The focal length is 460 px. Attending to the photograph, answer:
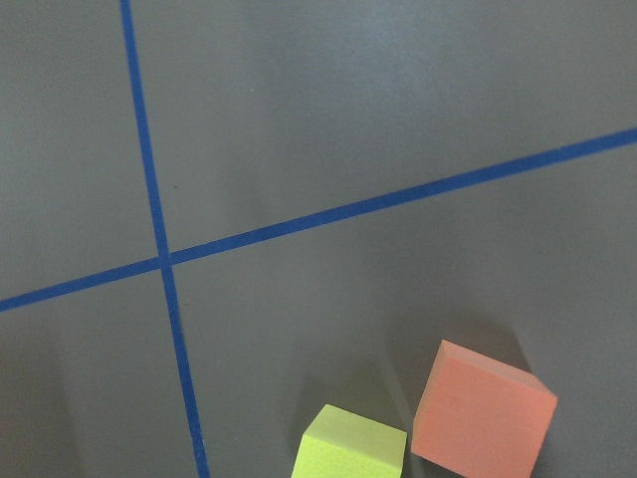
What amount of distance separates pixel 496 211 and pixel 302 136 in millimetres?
146

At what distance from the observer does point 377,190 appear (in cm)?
32.4

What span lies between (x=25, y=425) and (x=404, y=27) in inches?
17.07

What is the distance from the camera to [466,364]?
0.247 metres

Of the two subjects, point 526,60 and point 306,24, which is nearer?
point 526,60

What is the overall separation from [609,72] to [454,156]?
0.361 feet

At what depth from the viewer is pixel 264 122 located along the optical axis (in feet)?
1.135

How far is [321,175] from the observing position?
334 millimetres

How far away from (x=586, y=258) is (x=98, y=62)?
399 mm

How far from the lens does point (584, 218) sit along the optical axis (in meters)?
0.294

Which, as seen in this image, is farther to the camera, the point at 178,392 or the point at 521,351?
the point at 178,392

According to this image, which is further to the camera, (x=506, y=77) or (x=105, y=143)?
(x=105, y=143)

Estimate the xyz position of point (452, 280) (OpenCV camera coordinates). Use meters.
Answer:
(0.090, 0.029, 0.309)

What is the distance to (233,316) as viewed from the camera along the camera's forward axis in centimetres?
34.3

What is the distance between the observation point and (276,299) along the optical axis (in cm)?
33.6

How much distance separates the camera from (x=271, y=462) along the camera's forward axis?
0.330m

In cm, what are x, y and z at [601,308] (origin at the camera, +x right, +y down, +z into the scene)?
(17.8, 4.5, 28.9)

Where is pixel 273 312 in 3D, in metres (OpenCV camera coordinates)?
(-0.033, 0.055, 0.336)

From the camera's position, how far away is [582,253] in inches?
11.53

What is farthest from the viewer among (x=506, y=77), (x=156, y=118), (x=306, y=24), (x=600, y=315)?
(x=156, y=118)

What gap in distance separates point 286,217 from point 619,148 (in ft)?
0.737

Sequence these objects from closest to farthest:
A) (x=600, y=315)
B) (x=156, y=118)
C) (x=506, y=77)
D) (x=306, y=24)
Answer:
(x=600, y=315)
(x=506, y=77)
(x=306, y=24)
(x=156, y=118)

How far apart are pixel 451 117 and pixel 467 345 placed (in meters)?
0.155
